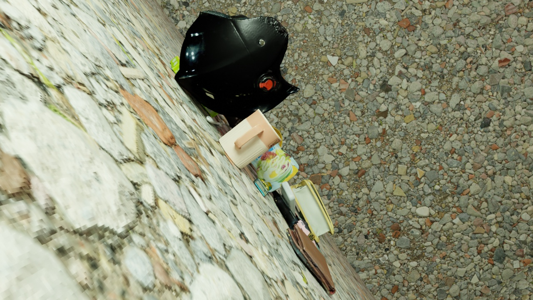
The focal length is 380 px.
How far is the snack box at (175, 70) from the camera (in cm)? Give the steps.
Opposite edges: (172, 58), (212, 117)
Actual size across the line of sight ≈ 17.5 cm
Apparent size = √((212 - 172)² + (117 - 58)²) = 71 px
Distance = focal length · actual size / apparent size = 380 · 17.5 / 71 = 93.7 cm
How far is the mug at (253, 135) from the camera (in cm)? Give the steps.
Opposite edges: (227, 156), (270, 124)
Actual size across the line of sight ≈ 11.0 cm
Apparent size = √((270 - 227)² + (156 - 124)²) = 54 px
Distance = focal length · actual size / apparent size = 380 · 11.0 / 54 = 77.4 cm
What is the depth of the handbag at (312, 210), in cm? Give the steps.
Opposite edges: (304, 179), (331, 234)
Actual size across the line of sight ≈ 16.9 cm
Apparent size = √((331 - 304)² + (234 - 179)²) = 61 px
Distance = focal length · actual size / apparent size = 380 · 16.9 / 61 = 105.3 cm
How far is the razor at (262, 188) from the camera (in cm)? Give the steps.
Opposite edges: (257, 178), (268, 193)
Actual size across the line of sight ≈ 4.4 cm
Apparent size = √((268 - 257)² + (193 - 178)²) = 19 px
Distance = focal length · actual size / apparent size = 380 · 4.4 / 19 = 88.0 cm
